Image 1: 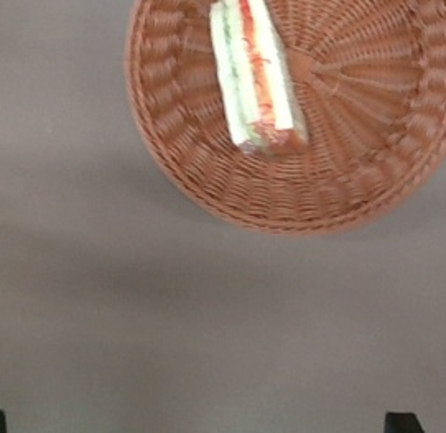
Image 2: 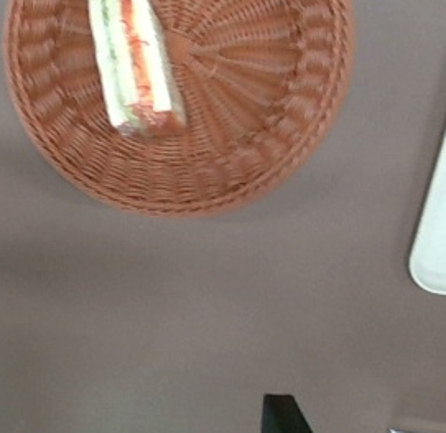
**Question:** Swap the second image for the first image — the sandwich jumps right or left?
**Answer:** right

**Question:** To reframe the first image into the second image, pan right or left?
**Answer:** right

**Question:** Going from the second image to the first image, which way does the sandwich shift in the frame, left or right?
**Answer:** right

